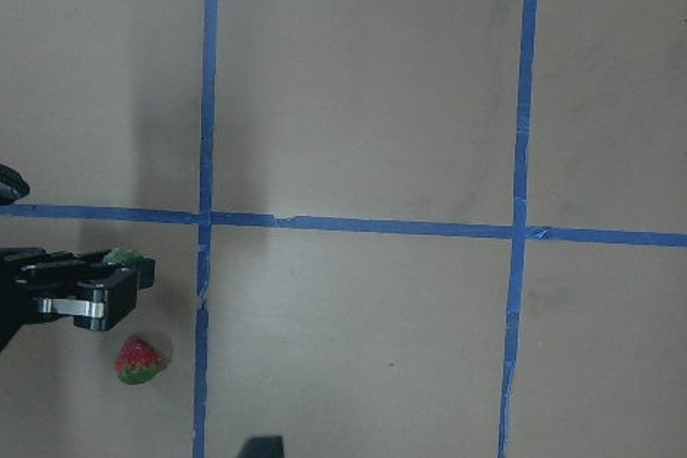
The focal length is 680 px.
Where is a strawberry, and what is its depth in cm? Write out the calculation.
Location: (139, 362)
Opposite edges: (121, 349), (151, 379)
Span in pixels = sqrt((151 - 121)^2 + (379 - 349)^2) = 42 px
Physical span ≈ 3.2 cm
Depth = focal length * physical span / span in pixels = 680 * 3.2 / 42 = 51.8 cm
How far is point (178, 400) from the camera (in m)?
0.542
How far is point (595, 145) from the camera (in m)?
0.513
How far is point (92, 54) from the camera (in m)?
0.525
